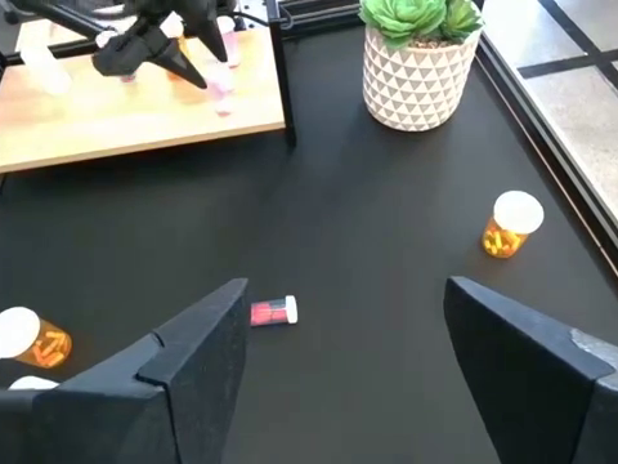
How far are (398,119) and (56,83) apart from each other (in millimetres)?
460

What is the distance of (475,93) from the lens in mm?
574

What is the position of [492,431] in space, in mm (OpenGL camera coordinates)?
(38, -41, -85)

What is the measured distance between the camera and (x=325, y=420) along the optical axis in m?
0.381

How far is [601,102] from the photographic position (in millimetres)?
1604

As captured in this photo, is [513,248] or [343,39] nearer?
[513,248]

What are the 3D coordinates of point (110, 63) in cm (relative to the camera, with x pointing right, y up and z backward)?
(-18.0, 15.2, -37.9)

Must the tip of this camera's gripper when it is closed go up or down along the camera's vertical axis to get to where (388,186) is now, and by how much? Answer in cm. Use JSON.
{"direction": "up", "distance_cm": 7.4}

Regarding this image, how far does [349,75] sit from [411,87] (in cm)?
16.1

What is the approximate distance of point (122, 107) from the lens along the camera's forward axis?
0.551 meters

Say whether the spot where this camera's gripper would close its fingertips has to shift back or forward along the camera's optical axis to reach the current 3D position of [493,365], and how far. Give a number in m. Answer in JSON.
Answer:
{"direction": "back", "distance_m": 0.026}

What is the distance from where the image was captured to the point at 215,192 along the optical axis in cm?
52.6

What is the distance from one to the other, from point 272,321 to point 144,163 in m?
0.294

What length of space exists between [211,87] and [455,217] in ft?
1.159

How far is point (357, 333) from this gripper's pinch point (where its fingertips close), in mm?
324

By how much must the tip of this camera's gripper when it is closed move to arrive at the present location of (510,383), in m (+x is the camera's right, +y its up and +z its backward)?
(0.025, -0.010, 0.032)

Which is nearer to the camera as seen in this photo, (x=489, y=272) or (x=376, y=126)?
(x=489, y=272)

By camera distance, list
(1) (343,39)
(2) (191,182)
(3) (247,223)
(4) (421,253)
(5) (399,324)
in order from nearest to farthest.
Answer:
(5) (399,324) < (4) (421,253) < (3) (247,223) < (2) (191,182) < (1) (343,39)

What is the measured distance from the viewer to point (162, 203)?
0.525 m

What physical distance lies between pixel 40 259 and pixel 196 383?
0.521m

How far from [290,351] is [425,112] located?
326mm

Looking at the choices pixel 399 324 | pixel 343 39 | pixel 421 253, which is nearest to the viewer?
pixel 399 324

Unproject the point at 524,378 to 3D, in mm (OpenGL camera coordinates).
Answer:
(38, -26, -73)

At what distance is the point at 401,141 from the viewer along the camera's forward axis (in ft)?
1.778

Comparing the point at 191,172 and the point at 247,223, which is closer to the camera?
the point at 247,223

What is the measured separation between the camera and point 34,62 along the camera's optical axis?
543 mm

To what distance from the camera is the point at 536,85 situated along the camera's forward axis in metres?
1.677
